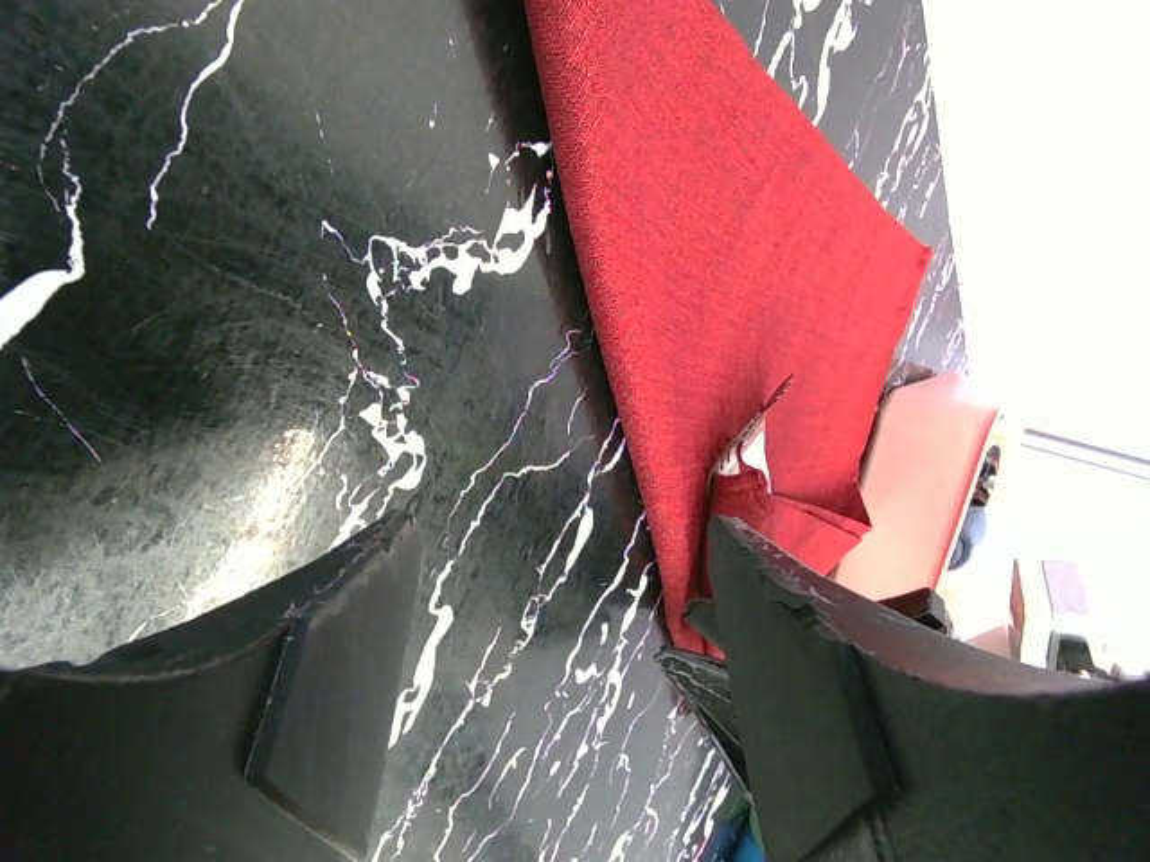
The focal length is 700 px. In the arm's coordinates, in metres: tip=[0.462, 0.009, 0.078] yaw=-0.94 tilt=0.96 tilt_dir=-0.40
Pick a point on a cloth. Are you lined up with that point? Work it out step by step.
Cloth: at (744, 268)
Where the gripper would land if it went straight down: (379, 442)
Error right in the picture ≈ 0.192 m
Error up in the picture ≈ 0.020 m
Picture right, in the arm's axes = (cos(yaw), sin(yaw)) = (cos(-0.94), sin(-0.94)) = (0.590, -0.808)
Picture up, in the arm's axes = (-sin(yaw), cos(yaw)) = (0.808, 0.590)
Move = error right · picture right + error up · picture up = 0.192 · (0.590, -0.808) + 0.020 · (0.808, 0.590) = (0.129, -0.143) m
Target = tip + move = (0.462, 0.009) + (0.129, -0.143) = (0.591, -0.134) m
Distance to move = √(0.129² + (-0.143)²) = 0.193 m
Lined up (within 0.02 m)? 0.193 ≥ 0.02, so no
